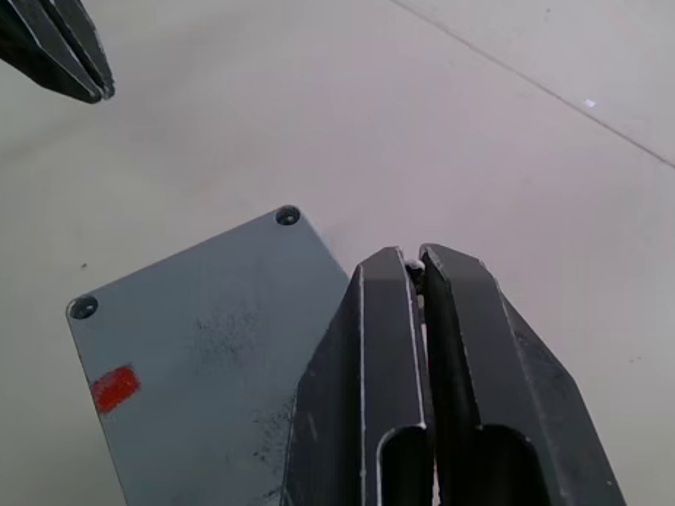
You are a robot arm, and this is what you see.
Query: The spot at (x=462, y=46) and the spot at (x=162, y=281): which of them is farther from the lens?
Result: The spot at (x=462, y=46)
Query: Estimate the camera's range to the spot at (x=50, y=60). Report lengths in cm. Round it. Say it as you would aloud.
Result: Seventeen centimetres
Query: quick q: the spot at (x=465, y=322) under 3 centimetres from the cam?
Result: Nope
Query: Which one is closer to the lens, the spot at (x=48, y=72) or the spot at (x=246, y=471), in this image?
Result: The spot at (x=246, y=471)
Query: So how far away from us is the spot at (x=81, y=47) in this picture (cm)? Round it. Say it as you would aloud.
Result: Seventeen centimetres
